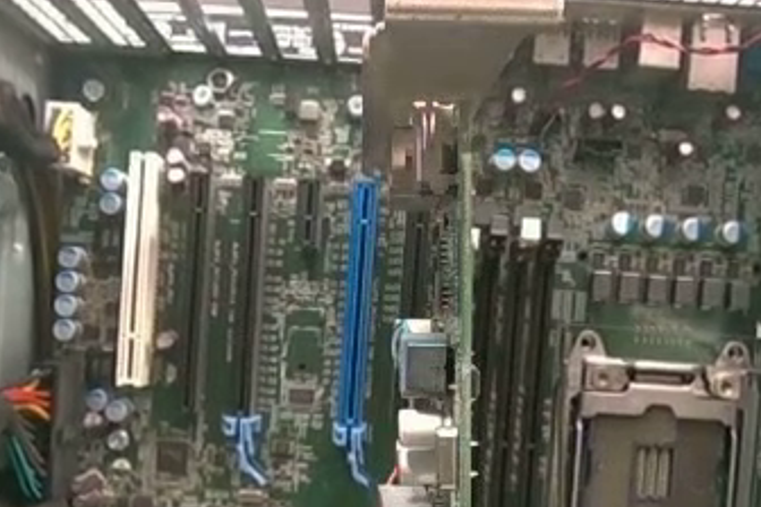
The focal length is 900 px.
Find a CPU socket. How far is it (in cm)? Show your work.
Pixel: (651, 494)
Edge pixels: (558, 462), (747, 477)
Size in pixels = √((747 - 558)² + (477 - 462)²) = 190 px
True size ≈ 7.3 cm
Distance = focal length × true size / size in pixels = 900 × 7.3 / 190 = 34.6 cm
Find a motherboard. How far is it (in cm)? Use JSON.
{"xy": [676, 261], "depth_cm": 33.4}
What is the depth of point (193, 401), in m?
0.333
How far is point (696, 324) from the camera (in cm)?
33.6
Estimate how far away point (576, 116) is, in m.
0.332
